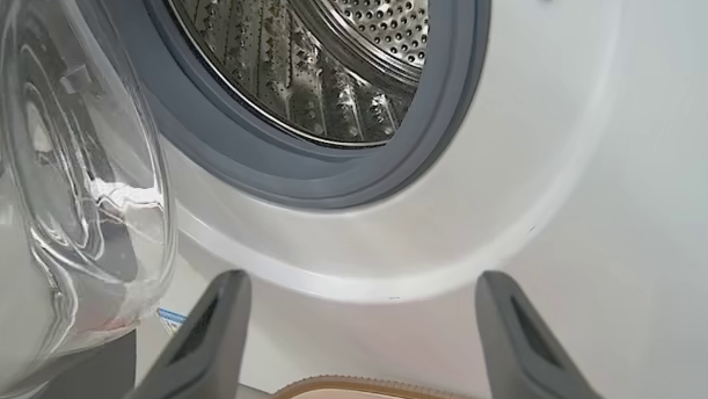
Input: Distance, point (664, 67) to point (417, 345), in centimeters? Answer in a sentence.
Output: In the real scene, point (664, 67) and point (417, 345) are separated by 28.0 centimeters, point to point.
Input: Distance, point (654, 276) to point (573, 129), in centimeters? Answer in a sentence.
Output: In the real scene, point (654, 276) and point (573, 129) are separated by 9.3 centimeters, point to point.
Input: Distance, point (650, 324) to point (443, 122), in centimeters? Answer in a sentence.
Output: In the real scene, point (650, 324) and point (443, 122) are separated by 16.6 centimeters, point to point.
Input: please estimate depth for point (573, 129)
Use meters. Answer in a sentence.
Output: The distance between the lens and point (573, 129) is 0.294 meters.
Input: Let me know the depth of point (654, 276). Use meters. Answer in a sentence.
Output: The distance between the lens and point (654, 276) is 0.307 meters.
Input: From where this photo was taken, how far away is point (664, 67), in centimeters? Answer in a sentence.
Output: Point (664, 67) sits 24.3 centimeters from the camera.
